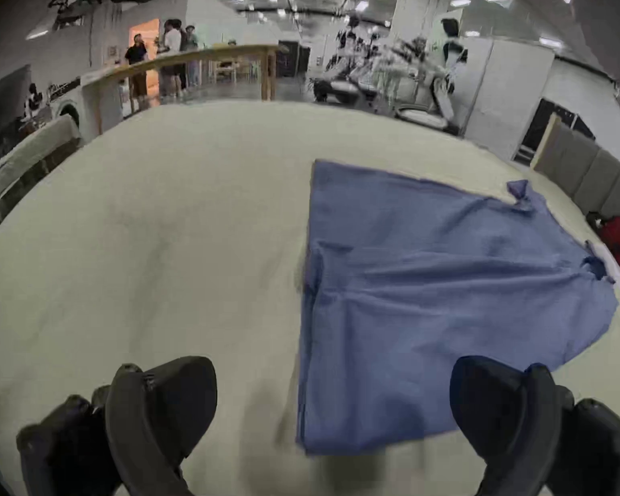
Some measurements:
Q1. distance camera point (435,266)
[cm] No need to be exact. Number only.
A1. 18

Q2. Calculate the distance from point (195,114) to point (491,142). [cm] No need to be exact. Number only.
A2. 316

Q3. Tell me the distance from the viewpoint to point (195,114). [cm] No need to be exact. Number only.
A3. 56

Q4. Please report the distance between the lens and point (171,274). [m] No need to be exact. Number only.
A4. 0.17

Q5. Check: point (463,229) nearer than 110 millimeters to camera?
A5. no

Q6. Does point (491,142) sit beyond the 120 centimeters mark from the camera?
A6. yes

